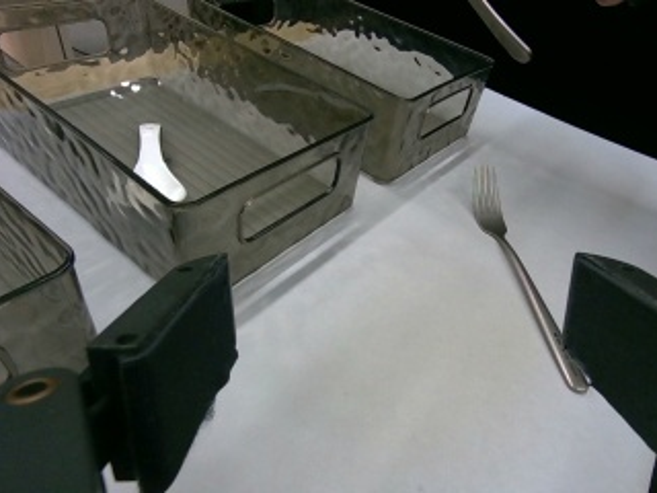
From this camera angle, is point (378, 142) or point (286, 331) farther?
point (378, 142)

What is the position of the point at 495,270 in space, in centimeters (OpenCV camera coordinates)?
(12.0, 1.7, 31.1)

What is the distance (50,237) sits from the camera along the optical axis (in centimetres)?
18.3

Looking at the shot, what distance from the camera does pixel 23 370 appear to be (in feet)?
0.597

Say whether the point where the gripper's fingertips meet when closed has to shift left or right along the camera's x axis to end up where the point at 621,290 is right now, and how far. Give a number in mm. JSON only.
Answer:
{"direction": "right", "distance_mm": 34}

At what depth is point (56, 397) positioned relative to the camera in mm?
61

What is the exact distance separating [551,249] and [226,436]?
0.268 metres

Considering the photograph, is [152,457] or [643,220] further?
[643,220]

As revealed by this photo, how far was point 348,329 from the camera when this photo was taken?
0.260 meters

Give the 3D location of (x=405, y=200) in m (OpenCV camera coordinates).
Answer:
(0.063, -0.037, 0.358)

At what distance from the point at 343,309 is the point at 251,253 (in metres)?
0.064

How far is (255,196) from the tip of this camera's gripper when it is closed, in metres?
0.140

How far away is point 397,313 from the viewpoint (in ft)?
0.895

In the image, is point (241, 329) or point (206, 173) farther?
point (206, 173)

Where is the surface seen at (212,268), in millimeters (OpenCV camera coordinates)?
(-23, 4, 91)

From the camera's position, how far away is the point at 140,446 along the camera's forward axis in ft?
0.223

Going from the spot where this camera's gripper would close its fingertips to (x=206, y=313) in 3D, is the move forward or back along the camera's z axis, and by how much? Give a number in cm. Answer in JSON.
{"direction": "back", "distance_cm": 2.7}

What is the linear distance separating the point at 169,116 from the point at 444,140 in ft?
0.812

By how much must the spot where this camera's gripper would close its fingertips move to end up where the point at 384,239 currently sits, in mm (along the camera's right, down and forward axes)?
(22, -13, 208)

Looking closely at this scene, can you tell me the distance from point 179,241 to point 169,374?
0.158 metres

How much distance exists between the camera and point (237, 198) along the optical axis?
0.738ft

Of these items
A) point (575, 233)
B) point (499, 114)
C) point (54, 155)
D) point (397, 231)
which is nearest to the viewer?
point (54, 155)

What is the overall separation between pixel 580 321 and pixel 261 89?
315 mm

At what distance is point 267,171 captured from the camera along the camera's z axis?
0.760 ft

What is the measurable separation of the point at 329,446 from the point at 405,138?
23.0 cm

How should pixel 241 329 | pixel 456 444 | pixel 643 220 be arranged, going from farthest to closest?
pixel 643 220
pixel 241 329
pixel 456 444

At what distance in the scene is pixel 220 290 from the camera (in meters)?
0.092
